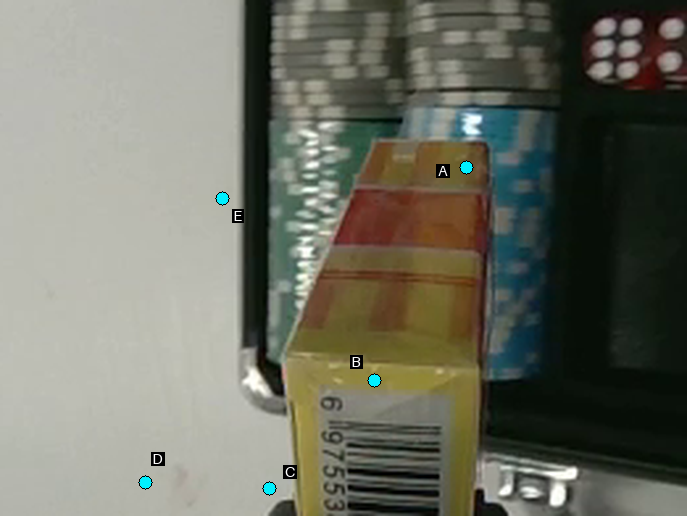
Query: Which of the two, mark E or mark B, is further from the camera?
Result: mark E
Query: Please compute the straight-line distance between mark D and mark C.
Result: 2.4 in
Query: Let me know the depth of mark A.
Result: 6.5 in
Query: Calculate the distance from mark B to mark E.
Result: 10.3 in
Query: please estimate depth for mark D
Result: 15.4 in
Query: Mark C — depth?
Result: 14.0 in
